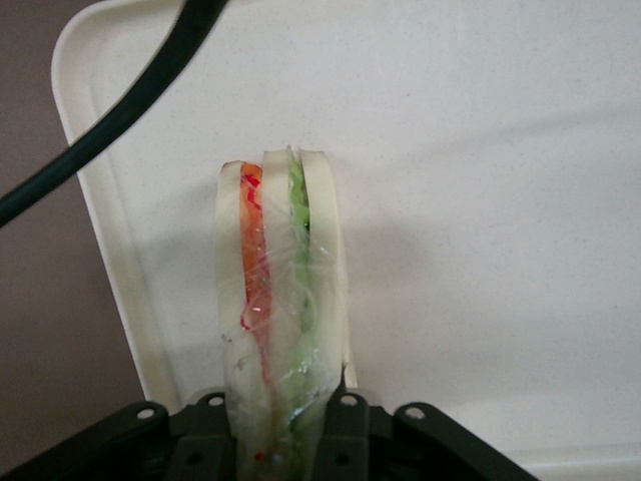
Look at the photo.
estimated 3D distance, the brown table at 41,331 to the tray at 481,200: 0.245m.
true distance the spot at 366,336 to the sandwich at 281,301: 0.086m.
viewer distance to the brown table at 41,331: 0.218m.
